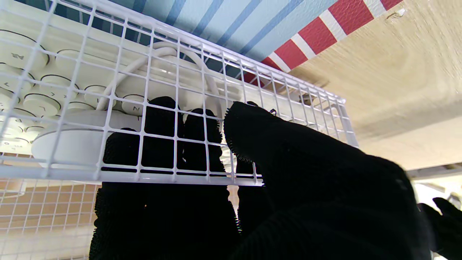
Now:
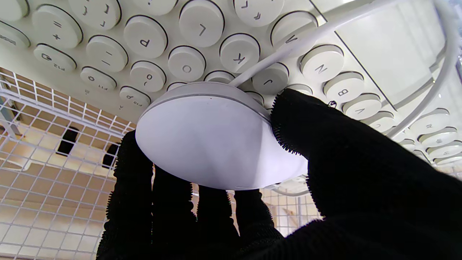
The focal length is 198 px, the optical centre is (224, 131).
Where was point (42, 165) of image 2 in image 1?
[33, 187]
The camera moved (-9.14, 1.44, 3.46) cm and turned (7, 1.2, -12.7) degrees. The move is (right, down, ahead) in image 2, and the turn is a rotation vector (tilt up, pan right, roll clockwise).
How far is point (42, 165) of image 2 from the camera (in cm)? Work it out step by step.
Same point in image 1: (33, 187)
Lens distortion: small
Corrected for the turn = (33, 187) rotated by (-7, -1.2, 12.7) degrees = (8, 168)
Shift in x = 8 - 42 = -34 px
Pixels from centre = 8 - 224 = -216 px
Depth = (focal length · move right - pixels from centre · move ahead) / shift = (198 · (-9.14) - (-216) · 3.46) / (-34) = (-1809.72 - (-747.36)) / (-34) = -1062.36 / (-34) = 31.2 cm
